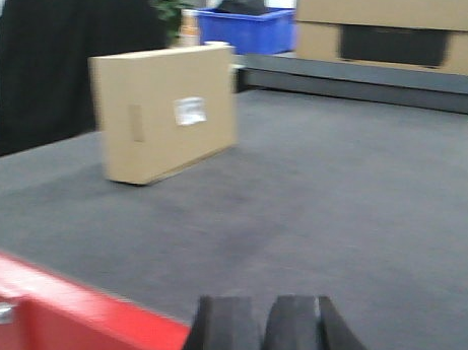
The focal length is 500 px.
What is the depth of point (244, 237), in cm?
49.4
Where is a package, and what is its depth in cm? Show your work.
Pixel: (163, 101)
Edges: (160, 50), (173, 172)
Apparent size = √((173 - 160)² + (172 - 50)²) = 123 px
Actual size ≈ 15.2 cm
Depth = focal length · actual size / apparent size = 500 · 15.2 / 123 = 61.8 cm
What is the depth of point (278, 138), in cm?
82.6
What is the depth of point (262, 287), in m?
0.41
